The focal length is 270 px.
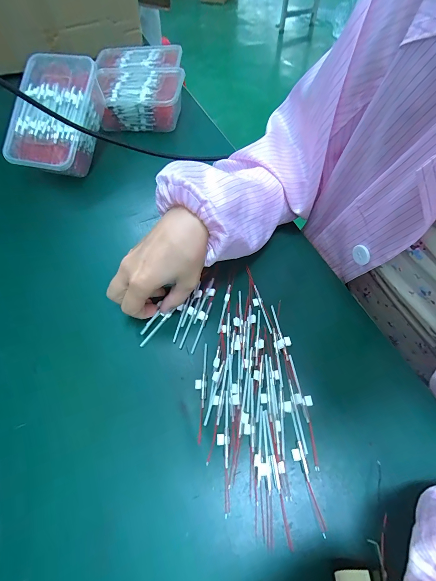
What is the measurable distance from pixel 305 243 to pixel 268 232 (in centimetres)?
6.7

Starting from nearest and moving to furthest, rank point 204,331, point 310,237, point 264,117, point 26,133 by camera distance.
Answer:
point 204,331 < point 310,237 < point 26,133 < point 264,117

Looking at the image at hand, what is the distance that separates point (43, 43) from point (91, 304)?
2.162ft

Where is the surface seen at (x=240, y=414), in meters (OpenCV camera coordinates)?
(0.020, 0.110, 0.238)

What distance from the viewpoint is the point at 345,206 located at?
0.859 ft

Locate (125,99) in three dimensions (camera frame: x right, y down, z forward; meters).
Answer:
(-0.153, -0.318, 0.443)

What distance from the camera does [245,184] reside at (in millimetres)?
261

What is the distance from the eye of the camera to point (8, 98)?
674 millimetres

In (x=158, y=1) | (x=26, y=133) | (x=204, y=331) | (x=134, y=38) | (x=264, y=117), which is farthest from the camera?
(x=264, y=117)

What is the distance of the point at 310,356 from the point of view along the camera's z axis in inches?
11.58

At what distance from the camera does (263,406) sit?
0.243m

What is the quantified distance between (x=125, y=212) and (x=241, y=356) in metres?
0.393

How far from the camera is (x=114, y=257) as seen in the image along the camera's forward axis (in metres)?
0.546

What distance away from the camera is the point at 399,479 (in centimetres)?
21.9

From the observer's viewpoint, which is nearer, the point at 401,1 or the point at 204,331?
the point at 401,1

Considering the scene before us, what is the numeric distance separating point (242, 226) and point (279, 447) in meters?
0.208

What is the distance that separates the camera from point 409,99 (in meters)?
0.181

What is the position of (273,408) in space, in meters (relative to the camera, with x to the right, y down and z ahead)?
(0.050, 0.106, 0.240)

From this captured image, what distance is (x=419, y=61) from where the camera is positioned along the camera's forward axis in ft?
0.552

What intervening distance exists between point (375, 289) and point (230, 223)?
0.629ft

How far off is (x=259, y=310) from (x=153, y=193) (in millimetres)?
372

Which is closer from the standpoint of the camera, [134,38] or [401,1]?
[401,1]

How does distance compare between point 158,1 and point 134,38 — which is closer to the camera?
point 134,38
